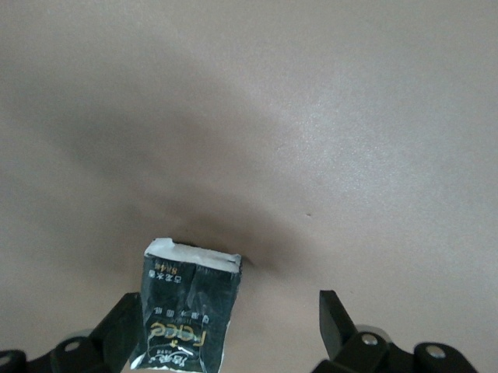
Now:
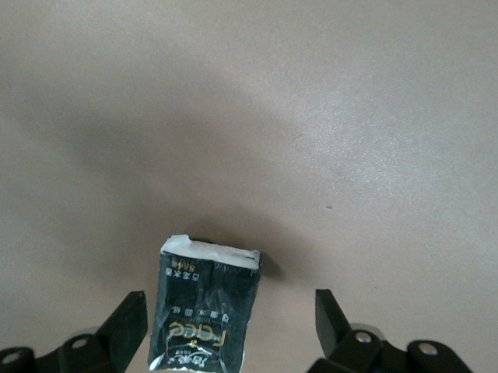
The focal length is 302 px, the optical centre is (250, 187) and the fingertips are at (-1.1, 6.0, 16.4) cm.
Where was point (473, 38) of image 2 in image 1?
[445, 60]
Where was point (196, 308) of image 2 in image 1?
[177, 309]
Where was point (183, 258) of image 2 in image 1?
[166, 261]
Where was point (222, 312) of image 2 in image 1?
[202, 314]
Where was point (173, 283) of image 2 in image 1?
[156, 284]
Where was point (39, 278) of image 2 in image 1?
[24, 277]
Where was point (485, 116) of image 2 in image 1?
[455, 133]
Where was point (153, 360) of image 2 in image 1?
[134, 360]
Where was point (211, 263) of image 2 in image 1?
[193, 266]
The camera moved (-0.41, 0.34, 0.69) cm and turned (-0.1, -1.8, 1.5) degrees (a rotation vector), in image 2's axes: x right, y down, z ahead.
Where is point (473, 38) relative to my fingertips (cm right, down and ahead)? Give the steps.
Same point in image 1: (445, 60)
Lens distortion: small
With the camera's turn undone = (445, 60) rotated by (0.1, 1.8, -1.5) degrees = (455, 51)
Disparity in x = 455 - 473 = -18 px
Pixels from centre = 455 - 250 = 205 px
Depth = (focal length · move right - pixels from centre · move ahead) / disparity = (302 · (-0.41) - 205 · 0.69) / (-18) = (-123.82 - 141.45) / (-18) = -265.27 / (-18) = 14.7 cm
Right of the camera ≈ 11.0 cm
Down from the camera ≈ -7.4 cm
Offset = (right, down, depth) - fingertips = (11.0, -7.4, 14.7) - (-1.1, 6.0, 16.4) = (12.1, -13.4, -1.7) cm
Would closing now pinch that exact spot? no
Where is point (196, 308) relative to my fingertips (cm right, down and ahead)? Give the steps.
Same point in image 1: (177, 309)
Lens distortion: small
With the camera's turn undone = (177, 309) rotated by (0.1, 1.8, -1.5) degrees = (190, 309)
Disparity in x = 190 - 196 = -6 px, too small to triangulate
Estimated depth ≈ 15.5 cm
Right of the camera = (x - centre x) · depth / focal length = (196 - 250) · 15.5 / 302 = -2.8 cm
Down from the camera = (y - centre y) · depth / focal length = (308 - 187) · 15.5 / 302 = 6.2 cm
Offset = (right, down, depth) - fingertips = (-2.8, 6.2, 15.5) - (-1.1, 6.0, 16.4) = (-1.7, 0.2, -0.9) cm
Would closing now pinch that exact spot? yes
